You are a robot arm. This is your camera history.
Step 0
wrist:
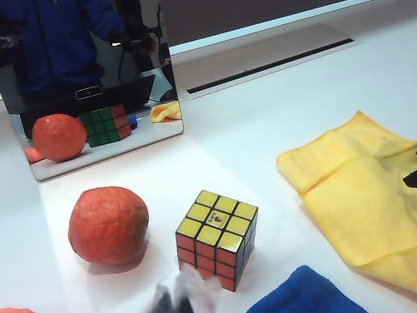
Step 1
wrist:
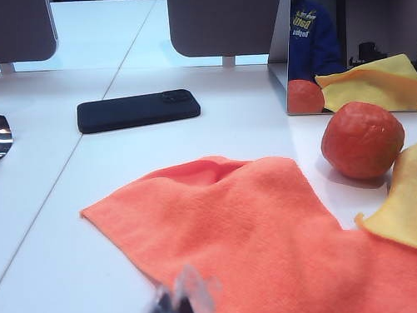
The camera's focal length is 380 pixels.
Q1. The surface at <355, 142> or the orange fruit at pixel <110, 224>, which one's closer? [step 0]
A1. the orange fruit at pixel <110, 224>

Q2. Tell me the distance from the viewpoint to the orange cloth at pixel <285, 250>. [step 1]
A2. about 240 mm

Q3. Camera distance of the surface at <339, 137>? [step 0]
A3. about 492 mm

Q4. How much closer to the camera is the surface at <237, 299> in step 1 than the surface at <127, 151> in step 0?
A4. 261 mm

